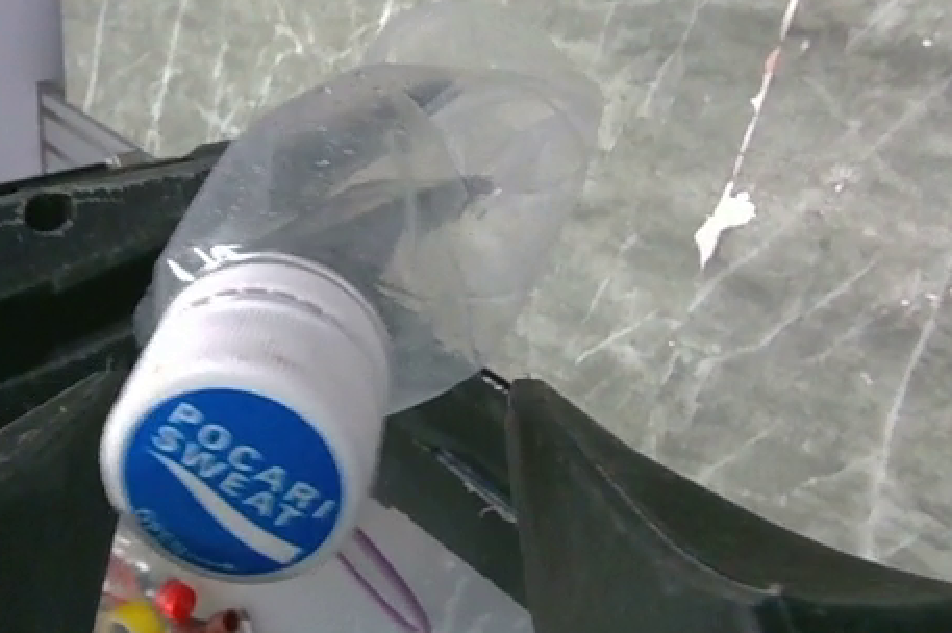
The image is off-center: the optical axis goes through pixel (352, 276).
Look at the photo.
What would the camera-frame (x right, y forward, z up) coordinates of the bottle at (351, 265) be, in cm, if you shifted the origin to the gripper's fingertips?
Answer: (0.6, -2.5, 2.0)
